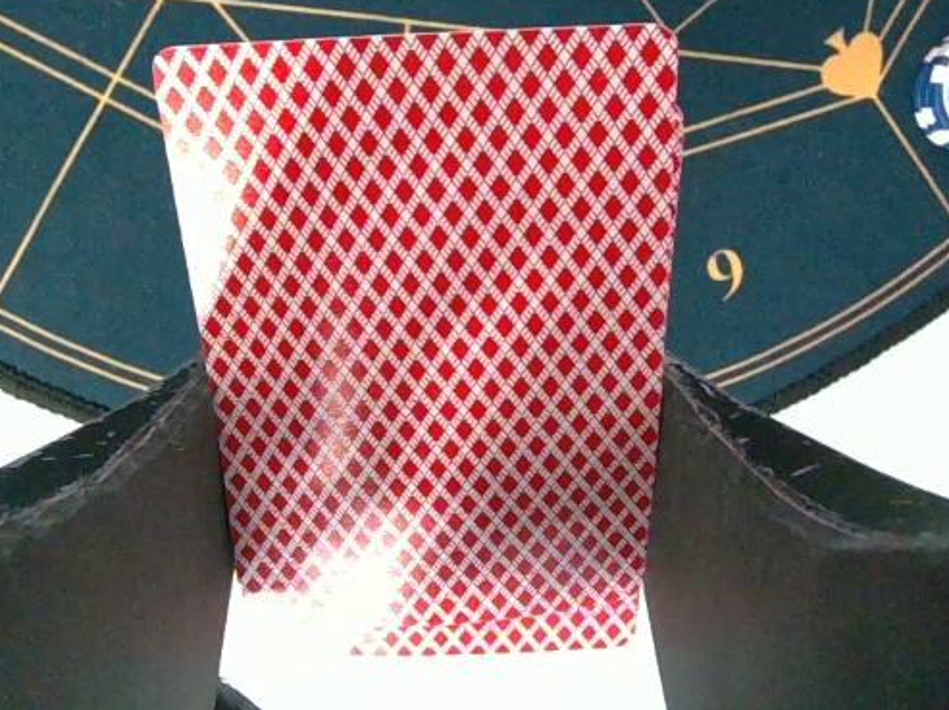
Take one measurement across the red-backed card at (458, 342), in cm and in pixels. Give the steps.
Actual size ≈ 6.1 cm
Opposite edges: (205, 354), (663, 333)
Size in the image = √((663 - 205)² + (354 - 333)²) = 458 px
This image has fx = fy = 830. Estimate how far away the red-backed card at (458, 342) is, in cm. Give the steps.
Depth = focal length × actual size / size in the image = 830 × 6.1 / 458 = 11.1 cm
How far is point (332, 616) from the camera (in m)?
0.093
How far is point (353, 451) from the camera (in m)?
0.110
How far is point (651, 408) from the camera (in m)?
0.114
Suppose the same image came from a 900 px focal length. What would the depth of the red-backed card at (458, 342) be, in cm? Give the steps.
Depth = focal length × actual size / size in the image = 900 × 6.1 / 458 = 12.0 cm
